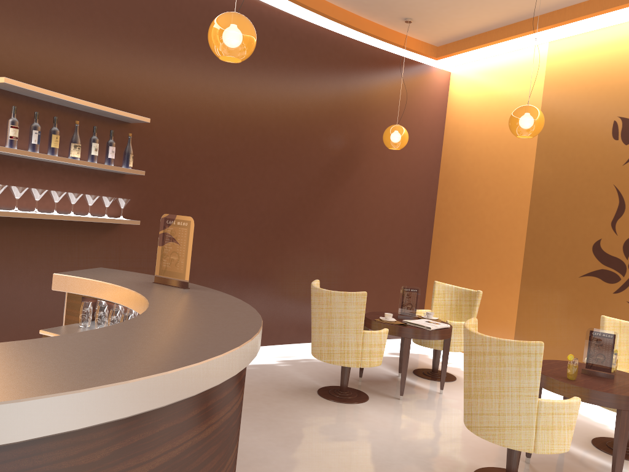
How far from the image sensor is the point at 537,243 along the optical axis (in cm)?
612

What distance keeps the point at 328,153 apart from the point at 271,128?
86cm

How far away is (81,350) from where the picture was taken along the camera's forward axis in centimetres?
165

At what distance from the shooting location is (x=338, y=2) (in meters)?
6.04

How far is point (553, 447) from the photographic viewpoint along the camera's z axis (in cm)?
320

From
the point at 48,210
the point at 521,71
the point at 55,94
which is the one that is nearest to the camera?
the point at 55,94

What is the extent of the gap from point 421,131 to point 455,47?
1132 millimetres

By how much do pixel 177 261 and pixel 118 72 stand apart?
2.25 meters

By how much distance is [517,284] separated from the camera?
6307 mm

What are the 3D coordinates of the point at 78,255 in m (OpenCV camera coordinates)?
(-1.92, 0.16, 4.45)

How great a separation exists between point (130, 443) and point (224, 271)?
13.9 ft

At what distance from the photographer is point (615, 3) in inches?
201

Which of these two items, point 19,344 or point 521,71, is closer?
point 19,344

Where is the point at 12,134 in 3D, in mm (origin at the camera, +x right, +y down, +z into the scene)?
(-2050, -690, 3699)

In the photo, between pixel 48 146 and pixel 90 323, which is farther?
pixel 48 146

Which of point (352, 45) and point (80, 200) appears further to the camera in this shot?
point (352, 45)

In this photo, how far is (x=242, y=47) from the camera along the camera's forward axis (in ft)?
10.7

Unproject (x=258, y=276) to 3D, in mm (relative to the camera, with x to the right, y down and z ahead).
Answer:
(-621, 444, 6018)

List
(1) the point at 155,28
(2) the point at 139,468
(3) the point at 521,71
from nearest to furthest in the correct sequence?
1. (2) the point at 139,468
2. (1) the point at 155,28
3. (3) the point at 521,71

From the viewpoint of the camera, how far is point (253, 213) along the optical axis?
5.90 metres

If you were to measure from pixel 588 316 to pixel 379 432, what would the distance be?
2.76 m

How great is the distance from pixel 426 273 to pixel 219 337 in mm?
5854

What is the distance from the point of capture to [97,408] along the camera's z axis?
4.43ft
